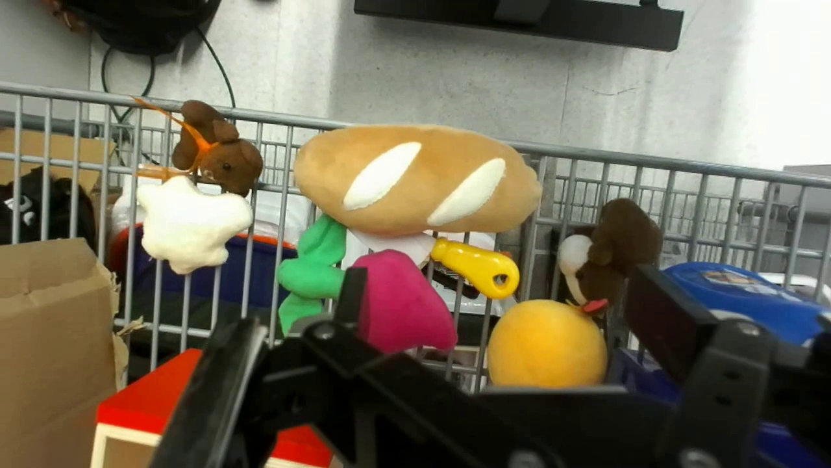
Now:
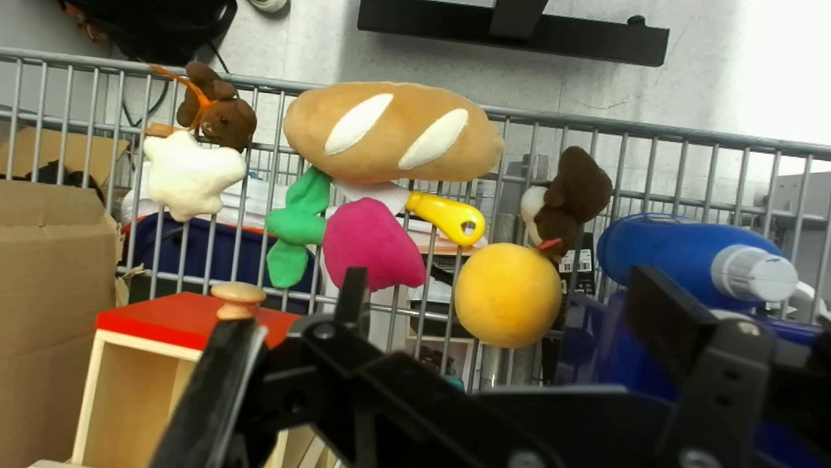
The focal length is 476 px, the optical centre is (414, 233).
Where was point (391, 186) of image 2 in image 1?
[415, 234]
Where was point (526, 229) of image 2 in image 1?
[562, 277]
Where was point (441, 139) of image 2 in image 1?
[476, 194]
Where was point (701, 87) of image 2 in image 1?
[714, 71]
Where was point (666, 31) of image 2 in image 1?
[680, 13]
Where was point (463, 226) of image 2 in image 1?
[495, 278]
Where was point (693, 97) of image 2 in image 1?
[705, 82]
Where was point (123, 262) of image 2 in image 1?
[121, 314]
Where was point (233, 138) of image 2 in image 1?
[237, 184]
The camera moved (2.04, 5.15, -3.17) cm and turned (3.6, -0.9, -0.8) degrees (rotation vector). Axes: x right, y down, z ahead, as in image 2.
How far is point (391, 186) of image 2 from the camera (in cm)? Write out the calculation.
Same point in image 1: (415, 234)
Lens distortion: small
Corrected for the turn = (415, 234) rotated by (-3.6, 0.9, 0.8) degrees = (422, 264)
Disparity in y = 264 - 186 = 78 px
Pixels from centre = 264 - 233 = 31 px
Depth = (focal length * move down - pixels from centre * move ahead) / disparity = (476 * 5.15 - 31 * (-3.17)) / 78 = (2451.4 - (-98.27)) / 78 = 2549.67 / 78 = 32.7 cm
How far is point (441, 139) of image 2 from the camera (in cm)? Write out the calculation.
Same point in image 1: (476, 194)
Lens distortion: small
Corrected for the turn = (476, 194) rotated by (-3.6, 0.9, 0.8) degrees = (484, 225)
Disparity in y = 225 - 139 = 86 px
Pixels from centre = 225 - 233 = -8 px
Depth = (focal length * move down - pixels from centre * move ahead) / disparity = (476 * 5.15 - (-8) * (-3.17)) / 86 = (2451.4 - 25.36) / 86 = 2426.04 / 86 = 28.2 cm
